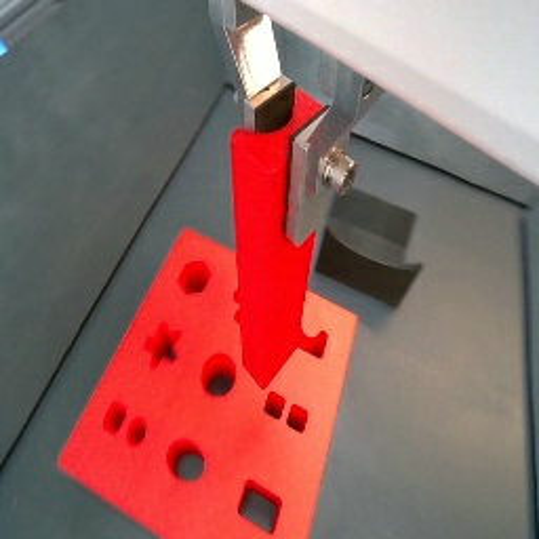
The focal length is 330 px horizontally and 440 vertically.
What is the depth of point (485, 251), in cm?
49.0
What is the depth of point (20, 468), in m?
0.339
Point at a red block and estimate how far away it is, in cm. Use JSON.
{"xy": [177, 390], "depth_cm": 33.1}
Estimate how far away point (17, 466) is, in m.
0.340
